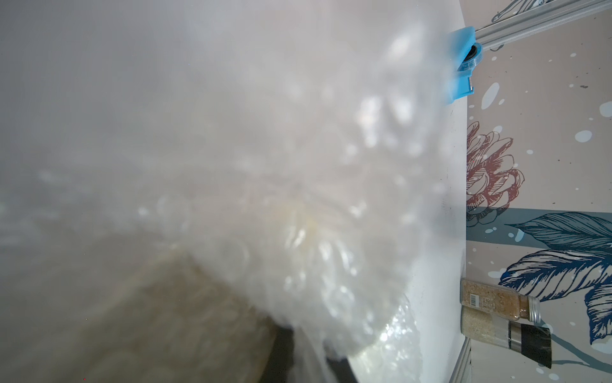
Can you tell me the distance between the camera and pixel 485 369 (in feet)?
1.77

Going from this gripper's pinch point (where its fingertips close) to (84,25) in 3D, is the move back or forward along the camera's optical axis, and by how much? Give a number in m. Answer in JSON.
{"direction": "back", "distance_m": 0.045}

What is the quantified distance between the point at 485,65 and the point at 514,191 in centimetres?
33.8

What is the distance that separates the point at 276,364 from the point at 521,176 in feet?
2.36

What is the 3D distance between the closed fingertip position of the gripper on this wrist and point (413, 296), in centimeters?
18.9

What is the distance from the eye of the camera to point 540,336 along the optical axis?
1.257 ft

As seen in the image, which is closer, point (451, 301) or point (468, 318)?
point (451, 301)

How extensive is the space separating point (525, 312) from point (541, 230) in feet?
0.71

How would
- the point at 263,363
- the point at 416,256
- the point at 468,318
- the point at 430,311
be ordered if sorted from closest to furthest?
the point at 263,363
the point at 416,256
the point at 430,311
the point at 468,318

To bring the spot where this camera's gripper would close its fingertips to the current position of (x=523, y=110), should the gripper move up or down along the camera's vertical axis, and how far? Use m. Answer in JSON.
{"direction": "up", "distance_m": 0.236}

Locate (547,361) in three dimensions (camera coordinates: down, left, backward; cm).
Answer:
(28.1, -42.3, -37.2)

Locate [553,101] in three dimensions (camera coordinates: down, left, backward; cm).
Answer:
(-19.4, -59.5, -51.0)

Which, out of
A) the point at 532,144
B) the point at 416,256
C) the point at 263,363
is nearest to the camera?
the point at 263,363

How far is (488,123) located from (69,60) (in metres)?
0.78

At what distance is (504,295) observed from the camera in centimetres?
40.5

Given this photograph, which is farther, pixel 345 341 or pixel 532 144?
pixel 532 144

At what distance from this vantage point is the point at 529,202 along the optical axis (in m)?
0.51

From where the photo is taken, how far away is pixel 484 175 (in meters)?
0.57

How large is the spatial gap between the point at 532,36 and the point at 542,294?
1.951ft

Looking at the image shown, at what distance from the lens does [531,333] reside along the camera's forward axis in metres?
0.39

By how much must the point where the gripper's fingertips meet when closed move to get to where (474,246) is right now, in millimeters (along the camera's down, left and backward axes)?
(95, -451, -473)

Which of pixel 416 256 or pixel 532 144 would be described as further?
pixel 532 144

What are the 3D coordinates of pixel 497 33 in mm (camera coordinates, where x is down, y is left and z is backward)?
(-393, -524, -582)

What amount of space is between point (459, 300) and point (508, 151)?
384 mm

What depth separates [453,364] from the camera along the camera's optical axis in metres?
0.39

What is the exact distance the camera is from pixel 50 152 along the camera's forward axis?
4.7cm

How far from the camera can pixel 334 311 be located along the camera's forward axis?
0.12m
